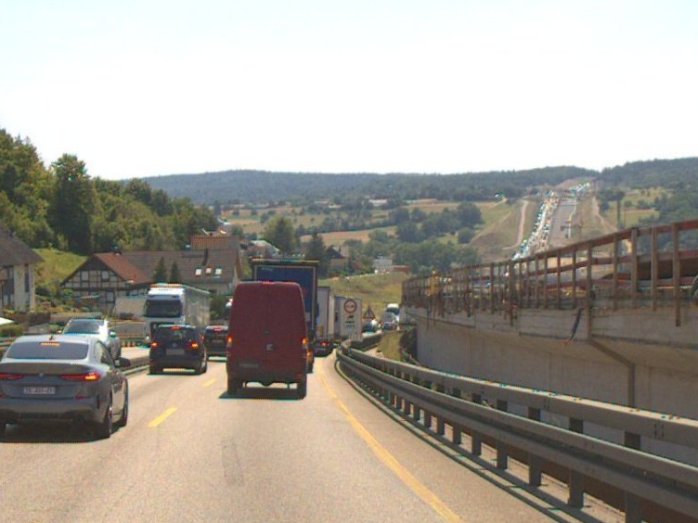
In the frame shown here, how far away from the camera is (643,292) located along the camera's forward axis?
3321 cm

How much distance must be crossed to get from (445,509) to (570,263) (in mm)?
27249

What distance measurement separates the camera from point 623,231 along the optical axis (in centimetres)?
3424

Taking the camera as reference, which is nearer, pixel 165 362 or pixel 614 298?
pixel 614 298

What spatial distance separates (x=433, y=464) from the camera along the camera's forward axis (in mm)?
18219

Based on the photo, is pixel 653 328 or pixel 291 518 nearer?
pixel 291 518

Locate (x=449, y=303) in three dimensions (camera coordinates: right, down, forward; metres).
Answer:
(4.43, 1.79, 66.53)

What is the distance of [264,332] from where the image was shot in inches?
1385

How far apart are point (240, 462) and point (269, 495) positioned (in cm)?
343

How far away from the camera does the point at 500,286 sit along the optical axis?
50874mm

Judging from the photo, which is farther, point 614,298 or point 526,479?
point 614,298

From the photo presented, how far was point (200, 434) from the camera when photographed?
22543 millimetres

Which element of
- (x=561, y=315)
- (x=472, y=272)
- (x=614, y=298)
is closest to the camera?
(x=614, y=298)

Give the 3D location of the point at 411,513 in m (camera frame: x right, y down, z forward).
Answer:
(0.55, 2.11, 13.12)

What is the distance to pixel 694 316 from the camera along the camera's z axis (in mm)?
29626

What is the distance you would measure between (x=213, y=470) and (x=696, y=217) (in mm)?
14703

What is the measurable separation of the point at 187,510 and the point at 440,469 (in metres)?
5.28

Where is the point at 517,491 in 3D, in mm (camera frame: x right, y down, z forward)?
(1706, 2228, 15328)

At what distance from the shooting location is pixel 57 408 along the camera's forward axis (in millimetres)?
20030

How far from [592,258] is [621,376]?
3.25m

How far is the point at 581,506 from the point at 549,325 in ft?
95.8

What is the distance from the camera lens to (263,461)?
709 inches

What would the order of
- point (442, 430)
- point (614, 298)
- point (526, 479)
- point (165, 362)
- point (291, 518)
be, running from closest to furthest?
point (291, 518), point (526, 479), point (442, 430), point (614, 298), point (165, 362)
